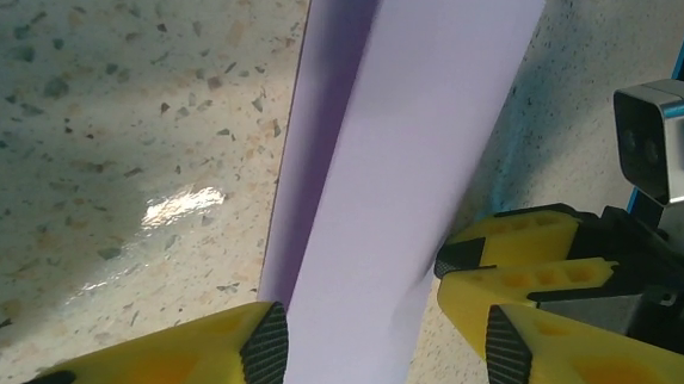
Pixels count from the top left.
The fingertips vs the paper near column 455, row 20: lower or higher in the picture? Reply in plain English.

In the picture, the fingertips appear lower than the paper near column 455, row 20.

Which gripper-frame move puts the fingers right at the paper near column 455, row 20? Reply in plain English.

To bring the fingertips to the paper near column 455, row 20, the gripper must move 20 millimeters to the right, 45 millimeters up and 77 millimeters forward.

